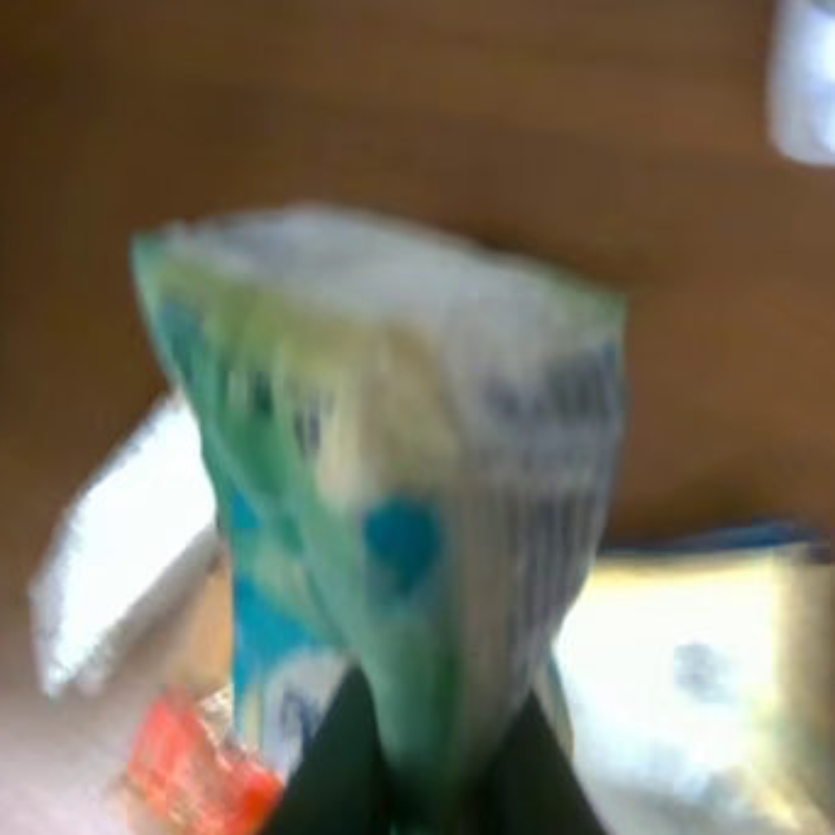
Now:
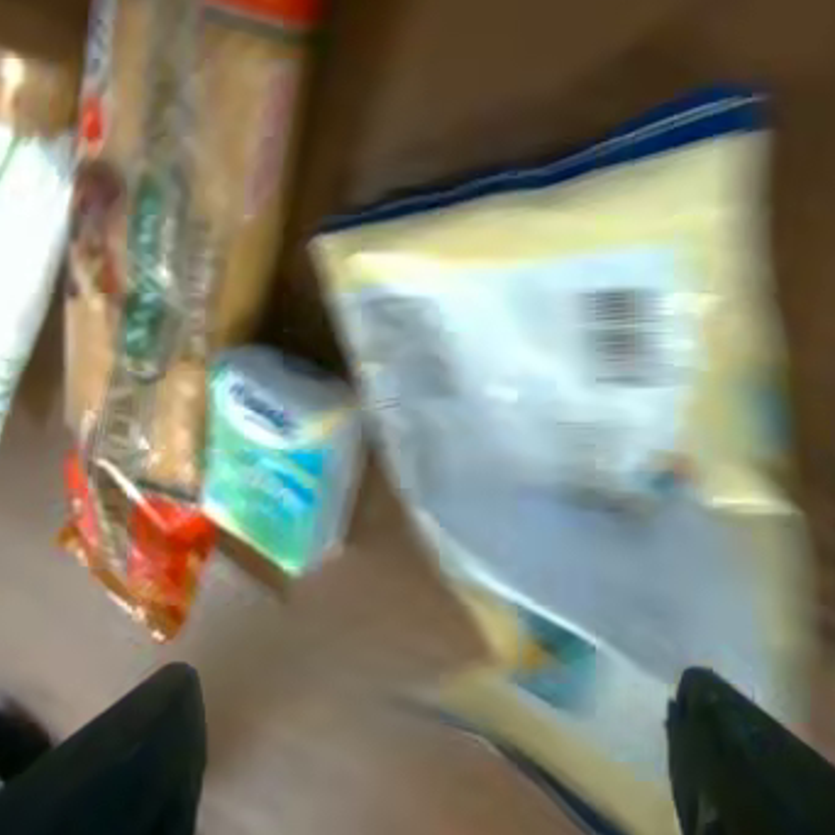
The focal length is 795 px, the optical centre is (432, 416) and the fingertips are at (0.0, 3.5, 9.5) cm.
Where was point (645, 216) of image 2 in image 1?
[722, 594]
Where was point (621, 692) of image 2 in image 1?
out of view
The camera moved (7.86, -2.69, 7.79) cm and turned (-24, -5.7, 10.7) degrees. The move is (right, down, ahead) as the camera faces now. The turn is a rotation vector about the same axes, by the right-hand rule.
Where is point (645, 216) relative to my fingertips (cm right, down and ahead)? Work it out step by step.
Match in image 1: (722, 594)
Lens distortion: small
Without the rotation = (722, 594) rotated by (24, 5.7, -10.7) degrees = (817, 189)
Parallax in x = 817 − 645 = 172 px
Pixels from centre = 817 − 432 = 385 px
Depth = (focal length × move right − pixels from centre × move ahead) / parallax = (795 × 7.86 − 385 × 7.79) / 172 = (6248.7 − 2999.15) / 172 = 3249.55 / 172 = 18.9 cm
Right of the camera = (x − centre x) × depth / focal length = (645 − 432) × 18.9 / 795 = 5.1 cm
Down from the camera = (y − centre y) × depth / focal length = (216 − 416) × 18.9 / 795 = -4.8 cm
Offset = (right, down, depth) − fingertips = (5.1, -4.8, 18.9) − (0.0, 3.5, 9.5) = (5.1, -8.3, 9.4) cm
Between the fingers? no
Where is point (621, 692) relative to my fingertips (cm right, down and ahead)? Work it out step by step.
Match in image 1: out of view, so can't triangulate
Depth ≈ 22.1 cm
Right of the camera = (x − centre x) × depth / focal length = (621 − 432) × 22.1 / 795 = 5.3 cm
Down from the camera = (y − centre y) × depth / focal length = (692 − 416) × 22.1 / 795 = 7.7 cm
Offset = (right, down, depth) − fingertips = (5.3, 7.7, 22.1) − (0.0, 3.5, 9.5) = (5.3, 4.2, 12.6) cm
Between the fingers? no
